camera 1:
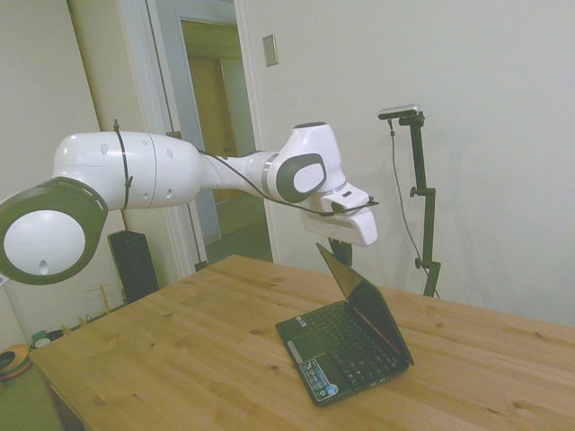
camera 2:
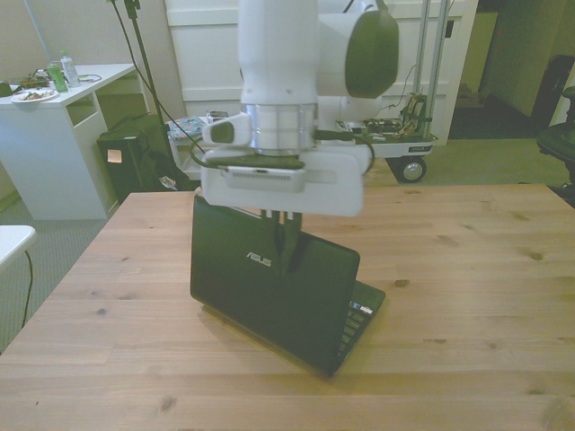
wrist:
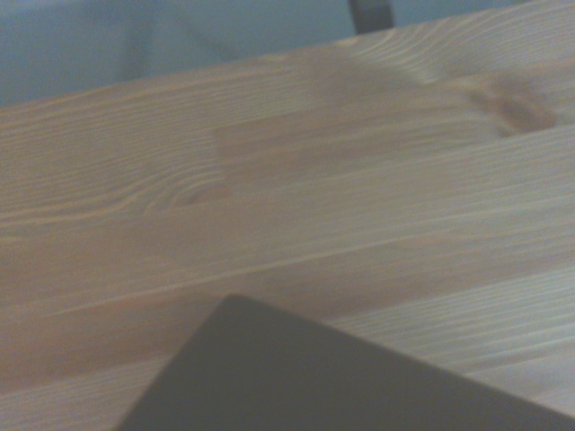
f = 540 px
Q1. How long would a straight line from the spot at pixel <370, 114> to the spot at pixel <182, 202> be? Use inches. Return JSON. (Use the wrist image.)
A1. {"answer_in": 5.0}

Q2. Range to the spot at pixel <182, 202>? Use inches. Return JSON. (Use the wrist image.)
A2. {"answer_in": 12.4}

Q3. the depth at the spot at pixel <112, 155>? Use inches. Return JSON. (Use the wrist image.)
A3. {"answer_in": 12.8}

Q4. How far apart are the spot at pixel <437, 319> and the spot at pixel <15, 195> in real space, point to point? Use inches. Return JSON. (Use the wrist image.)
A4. {"answer_in": 9.9}

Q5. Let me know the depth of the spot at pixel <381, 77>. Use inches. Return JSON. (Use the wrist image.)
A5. {"answer_in": 13.7}

